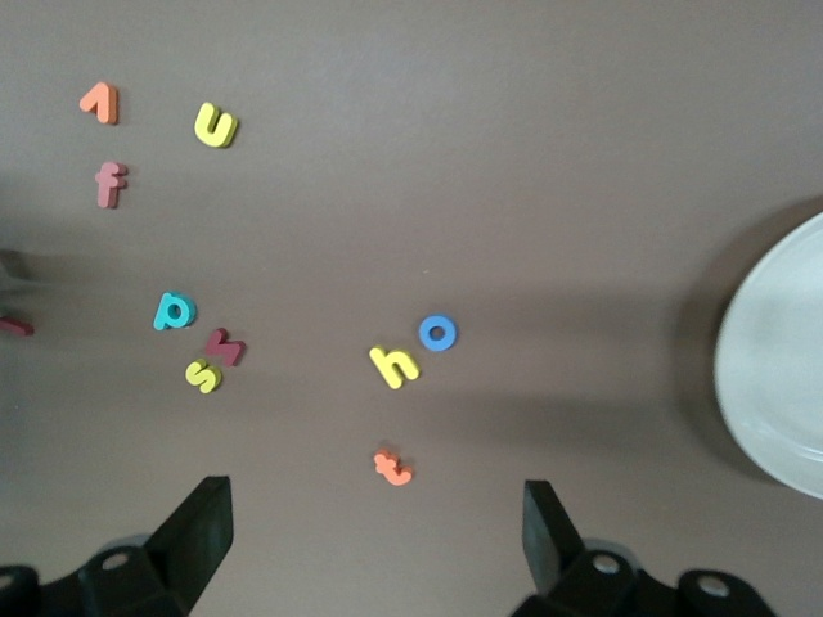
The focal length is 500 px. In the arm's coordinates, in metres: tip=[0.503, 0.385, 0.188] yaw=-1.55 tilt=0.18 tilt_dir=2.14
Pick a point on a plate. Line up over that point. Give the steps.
Plate: at (769, 339)
Where the gripper would land: (438, 340)
Gap right in the picture ≈ 0.211 m
Gap up in the picture ≈ 0.005 m
Picture right, in the arm's axes = (cos(yaw), sin(yaw)) = (cos(-1.55), sin(-1.55)) = (0.021, -1.000)
Picture up, in the arm's axes = (-sin(yaw), cos(yaw)) = (1.000, 0.021)
Move = gap right × picture right + gap up × picture up = 0.211 × (0.021, -1.000) + 0.005 × (1.000, 0.021) = (0.009, -0.211) m
Target = tip + move = (0.503, 0.385) + (0.009, -0.211) = (0.512, 0.174) m
Length of the move = √(0.009² + (-0.211)²) = 0.211 m
Lined up to begin with (within 0.02 m)? 0.211 ≥ 0.02, so no
